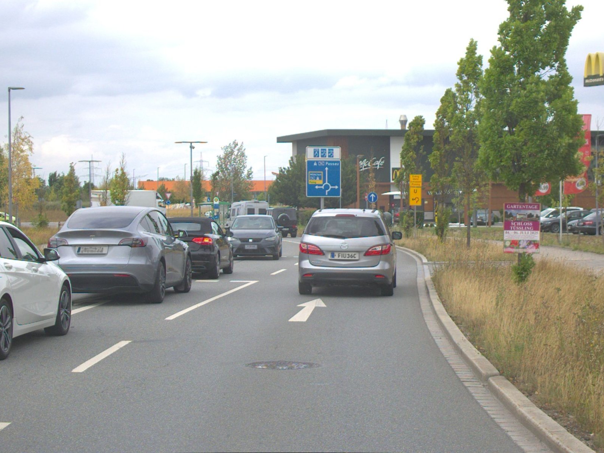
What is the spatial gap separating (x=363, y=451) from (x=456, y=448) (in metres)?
0.63

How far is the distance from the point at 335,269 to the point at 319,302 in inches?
48.9

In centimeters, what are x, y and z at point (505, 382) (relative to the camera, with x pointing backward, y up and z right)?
(-1114, -133, 175)

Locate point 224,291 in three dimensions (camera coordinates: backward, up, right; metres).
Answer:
(-24.76, -1.24, -1.48)

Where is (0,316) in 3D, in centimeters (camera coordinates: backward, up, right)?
(-1266, -88, -296)

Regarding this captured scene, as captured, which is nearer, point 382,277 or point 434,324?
point 434,324

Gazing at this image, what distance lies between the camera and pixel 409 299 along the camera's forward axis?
23255 millimetres

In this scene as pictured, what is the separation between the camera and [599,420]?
8.41 metres

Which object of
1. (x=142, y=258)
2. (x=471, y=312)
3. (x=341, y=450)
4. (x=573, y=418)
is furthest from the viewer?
(x=142, y=258)

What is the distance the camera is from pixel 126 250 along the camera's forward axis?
20554mm

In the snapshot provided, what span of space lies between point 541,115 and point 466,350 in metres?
8.15

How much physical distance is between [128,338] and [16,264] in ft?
8.21

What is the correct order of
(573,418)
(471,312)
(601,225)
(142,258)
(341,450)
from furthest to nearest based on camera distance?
1. (601,225)
2. (142,258)
3. (471,312)
4. (573,418)
5. (341,450)

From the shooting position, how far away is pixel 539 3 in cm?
2182

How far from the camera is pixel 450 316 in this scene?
18.2 metres

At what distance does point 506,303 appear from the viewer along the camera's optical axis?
52.4ft

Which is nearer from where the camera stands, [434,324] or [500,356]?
[500,356]

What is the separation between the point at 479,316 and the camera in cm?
1692

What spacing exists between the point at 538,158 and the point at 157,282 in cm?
666

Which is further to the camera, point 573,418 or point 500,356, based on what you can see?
point 500,356

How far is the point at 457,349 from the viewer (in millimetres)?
14499

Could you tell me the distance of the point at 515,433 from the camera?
30.0 feet

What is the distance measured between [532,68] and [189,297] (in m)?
7.18
